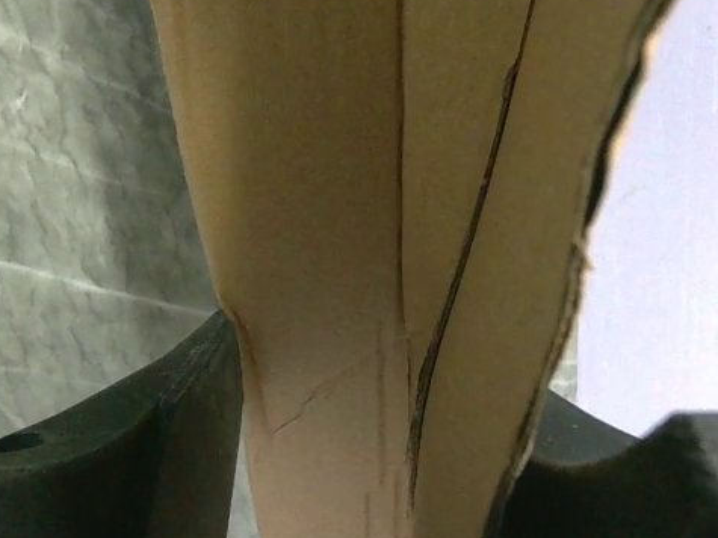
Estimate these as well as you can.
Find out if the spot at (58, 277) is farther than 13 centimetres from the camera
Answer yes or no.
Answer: yes
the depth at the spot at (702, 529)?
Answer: 3.7 centimetres
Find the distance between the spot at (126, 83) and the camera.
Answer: 24.6 centimetres
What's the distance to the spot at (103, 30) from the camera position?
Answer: 23.7 centimetres
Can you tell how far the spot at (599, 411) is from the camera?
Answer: 60.1 centimetres
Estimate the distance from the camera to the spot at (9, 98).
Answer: 21.6 centimetres
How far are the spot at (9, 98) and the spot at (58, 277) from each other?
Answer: 6.3 centimetres
